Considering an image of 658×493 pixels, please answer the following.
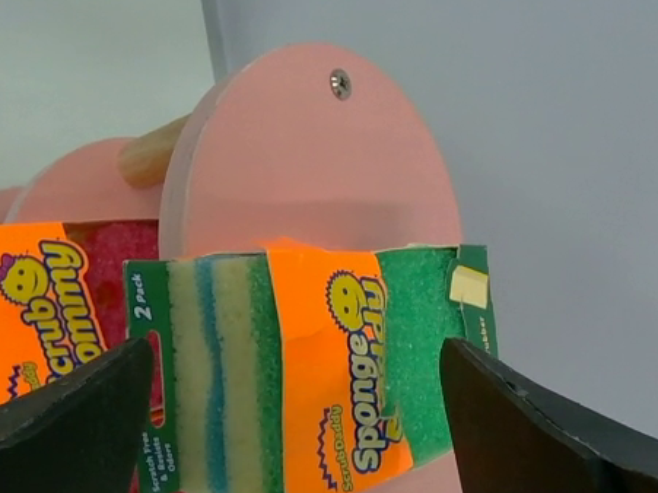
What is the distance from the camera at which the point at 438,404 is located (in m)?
0.192

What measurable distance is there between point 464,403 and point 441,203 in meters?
0.181

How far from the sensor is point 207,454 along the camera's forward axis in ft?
0.509

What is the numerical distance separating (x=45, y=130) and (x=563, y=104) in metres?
0.438

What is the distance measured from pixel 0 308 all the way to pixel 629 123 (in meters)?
0.425

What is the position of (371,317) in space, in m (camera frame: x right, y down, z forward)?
(0.012, 0.020, 0.165)

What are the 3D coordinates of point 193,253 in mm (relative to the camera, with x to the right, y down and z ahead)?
(-43, 2, 180)

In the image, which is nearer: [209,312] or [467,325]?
[209,312]

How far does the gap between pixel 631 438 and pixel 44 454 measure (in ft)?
0.291

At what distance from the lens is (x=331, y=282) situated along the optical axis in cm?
15.6

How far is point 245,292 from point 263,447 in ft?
0.129

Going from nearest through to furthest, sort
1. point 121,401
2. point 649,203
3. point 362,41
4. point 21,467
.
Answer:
point 21,467 → point 121,401 → point 649,203 → point 362,41

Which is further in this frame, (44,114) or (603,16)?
(44,114)

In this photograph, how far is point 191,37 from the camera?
2.105ft

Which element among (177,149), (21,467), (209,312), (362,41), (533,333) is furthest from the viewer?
(362,41)

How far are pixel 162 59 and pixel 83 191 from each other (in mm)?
331

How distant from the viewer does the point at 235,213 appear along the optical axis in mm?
195

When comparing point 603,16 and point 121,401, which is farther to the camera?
point 603,16

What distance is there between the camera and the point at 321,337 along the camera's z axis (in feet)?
0.490

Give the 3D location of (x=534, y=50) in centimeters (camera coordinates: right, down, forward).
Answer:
(16.3, -15.6, 46.5)

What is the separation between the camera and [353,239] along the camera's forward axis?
24.1 centimetres

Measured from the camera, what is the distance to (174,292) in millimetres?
167

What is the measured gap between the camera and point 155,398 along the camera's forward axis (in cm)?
16.4
